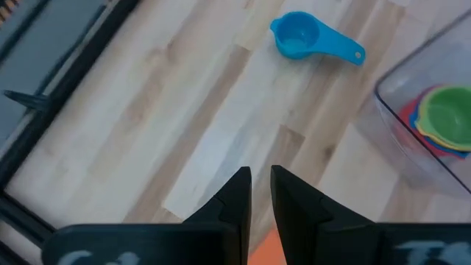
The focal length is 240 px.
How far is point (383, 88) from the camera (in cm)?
34.6
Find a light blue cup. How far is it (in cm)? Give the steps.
Location: (299, 40)
Edge pixels: (273, 33), (354, 40)
Apparent size = sqrt((354 - 273)^2 + (40 - 33)^2) = 81 px
Physical size ≈ 11.5 cm
Distance from the camera = focal length * physical size / apparent size = 240 * 11.5 / 81 = 34.1 cm
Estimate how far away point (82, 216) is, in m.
0.34
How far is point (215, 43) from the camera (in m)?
0.38
